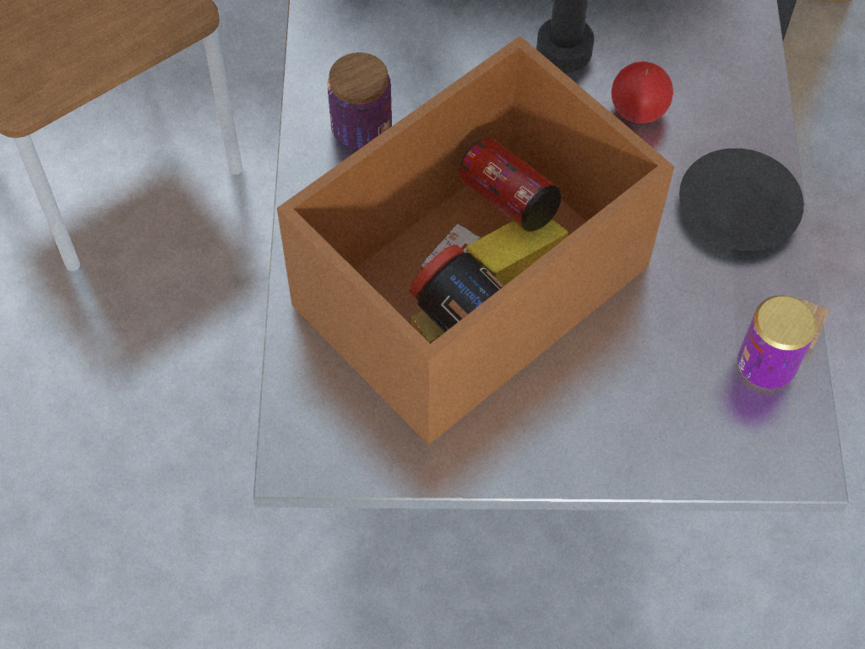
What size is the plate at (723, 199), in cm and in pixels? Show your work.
Real size ≈ 16.0 cm
Endpoints: (680, 199), (802, 199)
Apparent size = 802 − 680 = 122 px
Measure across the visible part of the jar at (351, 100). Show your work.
Real size ≈ 8.0 cm
Endpoints: (328, 102), (390, 99)
Apparent size = √((390 − 328)² + (102 − 99)²) = 62 px
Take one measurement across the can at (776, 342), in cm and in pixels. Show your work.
Real size ≈ 7.2 cm
Endpoints: (748, 328), (804, 356)
Apparent size = √((804 − 748)² + (356 − 328)²) = 63 px
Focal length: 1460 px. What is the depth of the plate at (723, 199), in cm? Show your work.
Depth = focal length × real size / apparent size = 1460 × 16.0 / 122 = 191.5 cm
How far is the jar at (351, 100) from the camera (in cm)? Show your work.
Depth = focal length × real size / apparent size = 1460 × 8.0 / 62 = 188.4 cm
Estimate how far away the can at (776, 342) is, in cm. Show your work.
Depth = focal length × real size / apparent size = 1460 × 7.2 / 63 = 166.9 cm
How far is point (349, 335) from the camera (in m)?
1.728
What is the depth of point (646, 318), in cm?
183.6
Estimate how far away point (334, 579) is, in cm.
253.0
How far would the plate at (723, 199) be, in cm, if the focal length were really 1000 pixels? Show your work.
Depth = focal length × real size / apparent size = 1000 × 16.0 / 122 = 131.1 cm
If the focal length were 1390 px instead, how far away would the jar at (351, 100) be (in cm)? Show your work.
Depth = focal length × real size / apparent size = 1390 × 8.0 / 62 = 179.4 cm
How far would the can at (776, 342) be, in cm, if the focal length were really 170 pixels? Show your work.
Depth = focal length × real size / apparent size = 170 × 7.2 / 63 = 19.4 cm
